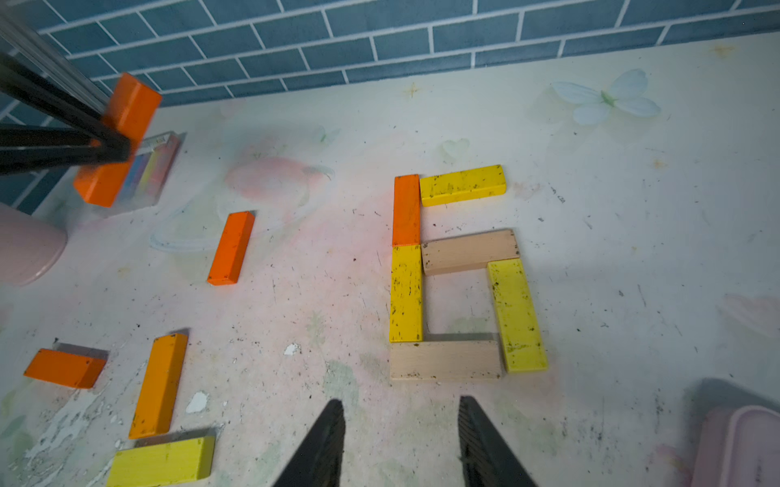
Let's figure out how wide the yellow-green bar at pixel (x=407, y=256) is. -> ~29 millimeters.
Now determine: the yellow-green bar at pixel (x=407, y=256) or the yellow bar at pixel (x=524, y=354), which is farther from the camera? -> The yellow-green bar.
Longest visible extent of the yellow-green bar at pixel (x=407, y=256)? -> ~88 millimeters.
I'm curious how wide the yellow bar at pixel (x=524, y=354) is. -> ~31 millimeters.
